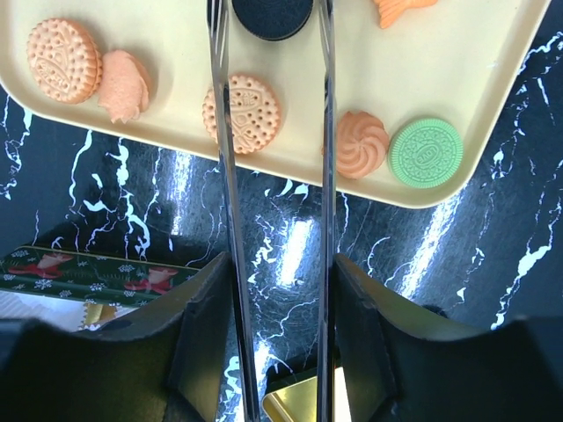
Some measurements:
Question: What's the depth to the yellow tray located at (167, 35)? (Unit: cm) Digits only.
Answer: 20.6

Question: which is deeper the black cookie located at (273, 14) or pixel (206, 313)
Answer: black cookie located at (273, 14)

Question: depth of pixel (302, 277)
(Unit: cm) Digits only.
Answer: 26.4

Question: How much is the distance from the yellow tray located at (167, 35) to the black cookie located at (273, 14)? (Unit: cm) Digits only.
Answer: 6.6

Question: Identify whichever of pixel (359, 331) and pixel (415, 98) lies farther from the camera.
Answer: pixel (415, 98)

Question: Pixel (302, 277) is how far from pixel (206, 313)? (Unit: cm) Digits only.
Answer: 17.1

Question: How big is the depth gap between pixel (75, 314) and pixel (108, 19)? (Unit: cm) Digits only.
Answer: 4.3

Question: What distance is pixel (72, 18) from the camera at? (Unit: cm) Digits only.
Answer: 20.4

